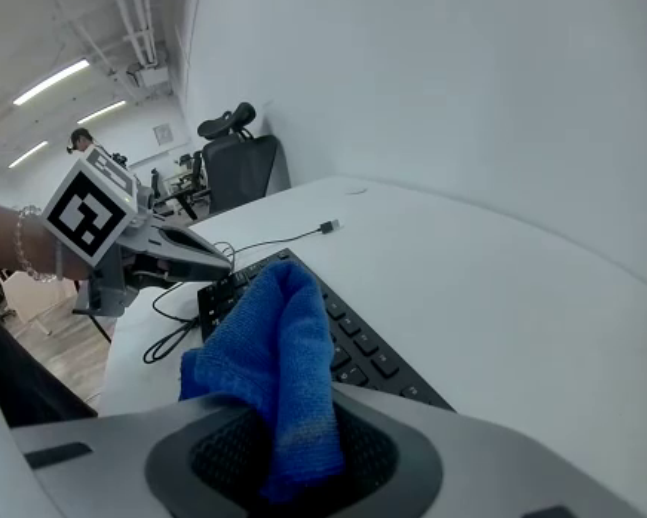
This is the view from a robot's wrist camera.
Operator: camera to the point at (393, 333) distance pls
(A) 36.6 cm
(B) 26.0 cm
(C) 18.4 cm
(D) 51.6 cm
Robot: (C)
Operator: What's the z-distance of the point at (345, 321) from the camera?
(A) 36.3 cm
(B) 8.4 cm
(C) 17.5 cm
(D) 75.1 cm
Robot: (C)
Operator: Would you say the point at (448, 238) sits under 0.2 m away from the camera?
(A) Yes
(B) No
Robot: (B)
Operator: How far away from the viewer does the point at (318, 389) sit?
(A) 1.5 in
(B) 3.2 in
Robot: (B)
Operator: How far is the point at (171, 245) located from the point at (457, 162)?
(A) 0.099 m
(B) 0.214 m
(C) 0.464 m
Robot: (C)
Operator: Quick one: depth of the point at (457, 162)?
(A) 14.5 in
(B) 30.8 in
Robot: (A)
